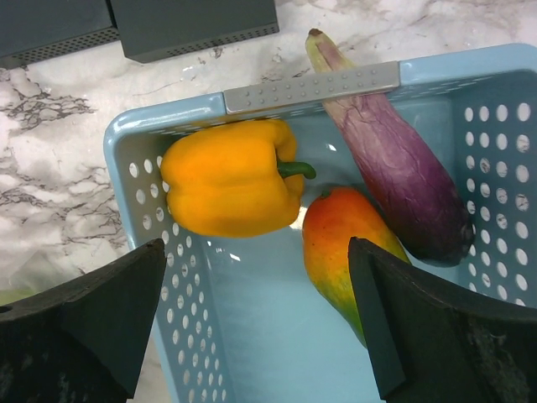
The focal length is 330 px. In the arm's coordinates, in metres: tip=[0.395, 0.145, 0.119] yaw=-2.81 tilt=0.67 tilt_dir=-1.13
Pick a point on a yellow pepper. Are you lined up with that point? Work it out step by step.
Yellow pepper: at (233, 178)
Going straight down, the gripper lands at: (267, 225)
Gap right in the picture ≈ -0.017 m
Gap up in the picture ≈ 0.027 m
Picture right, in the arm's axes = (cos(yaw), sin(yaw)) = (cos(-2.81), sin(-2.81)) = (-0.946, -0.326)
Picture up, in the arm's axes = (-sin(yaw), cos(yaw)) = (0.326, -0.946)
Move = gap right × picture right + gap up × picture up = -0.017 × (-0.946, -0.326) + 0.027 × (0.326, -0.946) = (0.025, -0.020) m
Goal = tip + move = (0.395, 0.145) + (0.025, -0.020) = (0.420, 0.125) m
Length of the move = √(0.025² + (-0.020)²) = 0.032 m
Lined up (within 0.02 m)? 0.032 ≥ 0.02, so no
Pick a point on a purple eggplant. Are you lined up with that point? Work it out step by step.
Purple eggplant: at (413, 189)
Going straight down, the gripper lands at: (267, 225)
Gap right in the picture ≈ 0.079 m
Gap up in the picture ≈ 0.020 m
Picture right, in the arm's axes = (cos(yaw), sin(yaw)) = (cos(-2.81), sin(-2.81)) = (-0.946, -0.326)
Picture up, in the arm's axes = (-sin(yaw), cos(yaw)) = (0.326, -0.946)
Move = gap right × picture right + gap up × picture up = 0.079 × (-0.946, -0.326) + 0.020 × (0.326, -0.946) = (-0.068, -0.045) m
Goal = tip + move = (0.395, 0.145) + (-0.068, -0.045) = (0.327, 0.100) m
Length of the move = √((-0.068)² + (-0.045)²) = 0.082 m
Lined up (within 0.02 m)? 0.082 ≥ 0.02, so no
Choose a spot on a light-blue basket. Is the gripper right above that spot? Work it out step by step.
Light-blue basket: at (247, 332)
Going straight down, the gripper lands at: (267, 225)
Gap right in the picture ≈ -0.026 m
Gap up in the picture ≈ -0.109 m
Picture right, in the arm's axes = (cos(yaw), sin(yaw)) = (cos(-2.81), sin(-2.81)) = (-0.946, -0.326)
Picture up, in the arm's axes = (-sin(yaw), cos(yaw)) = (0.326, -0.946)
Move = gap right × picture right + gap up × picture up = -0.026 × (-0.946, -0.326) + (-0.109) × (0.326, -0.946) = (-0.011, 0.112) m
Goal = tip + move = (0.395, 0.145) + (-0.011, 0.112) = (0.384, 0.257) m
Length of the move = √((-0.011)² + 0.112²) = 0.113 m
Lined up (within 0.02 m)? 0.113 ≥ 0.02, so no
